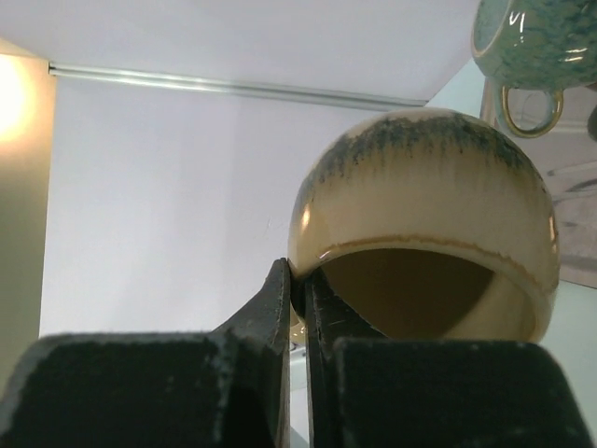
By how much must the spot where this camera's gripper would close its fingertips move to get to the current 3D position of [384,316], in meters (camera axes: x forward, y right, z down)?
(0.013, 0.038, 0.024)

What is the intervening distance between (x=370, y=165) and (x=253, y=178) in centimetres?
82.8

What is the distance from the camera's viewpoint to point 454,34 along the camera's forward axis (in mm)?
510

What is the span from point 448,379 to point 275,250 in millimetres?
907

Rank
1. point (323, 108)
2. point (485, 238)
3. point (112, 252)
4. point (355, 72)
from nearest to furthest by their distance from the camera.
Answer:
point (485, 238), point (355, 72), point (323, 108), point (112, 252)

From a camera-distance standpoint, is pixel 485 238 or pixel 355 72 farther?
pixel 355 72

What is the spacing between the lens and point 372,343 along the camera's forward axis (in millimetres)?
34

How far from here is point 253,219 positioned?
0.93 m

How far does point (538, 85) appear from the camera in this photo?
26.8 cm

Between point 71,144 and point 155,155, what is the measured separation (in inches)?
9.02

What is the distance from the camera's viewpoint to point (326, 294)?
0.339 ft

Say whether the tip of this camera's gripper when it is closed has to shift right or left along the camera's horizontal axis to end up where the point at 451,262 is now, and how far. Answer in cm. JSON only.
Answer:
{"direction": "right", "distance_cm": 6.6}

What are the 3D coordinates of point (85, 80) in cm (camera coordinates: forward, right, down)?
(92.9, -56.0, -37.5)

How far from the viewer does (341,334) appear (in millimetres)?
76

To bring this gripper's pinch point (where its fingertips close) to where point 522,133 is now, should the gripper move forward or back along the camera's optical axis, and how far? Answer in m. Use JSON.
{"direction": "forward", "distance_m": 0.140}

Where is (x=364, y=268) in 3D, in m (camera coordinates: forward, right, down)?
(0.165, 0.028, 0.019)

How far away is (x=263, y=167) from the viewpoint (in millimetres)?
918

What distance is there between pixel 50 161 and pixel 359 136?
1085mm

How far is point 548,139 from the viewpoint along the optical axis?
32.8 centimetres

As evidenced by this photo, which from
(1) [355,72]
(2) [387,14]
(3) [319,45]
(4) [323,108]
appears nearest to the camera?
(2) [387,14]

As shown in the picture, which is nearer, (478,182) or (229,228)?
(478,182)

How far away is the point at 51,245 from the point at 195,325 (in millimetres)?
444

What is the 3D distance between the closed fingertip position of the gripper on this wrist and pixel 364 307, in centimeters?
3.6

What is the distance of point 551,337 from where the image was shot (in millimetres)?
286

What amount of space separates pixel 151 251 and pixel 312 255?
0.93m

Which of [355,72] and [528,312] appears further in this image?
[355,72]

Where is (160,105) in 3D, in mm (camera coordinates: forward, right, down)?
(923, -361, -309)
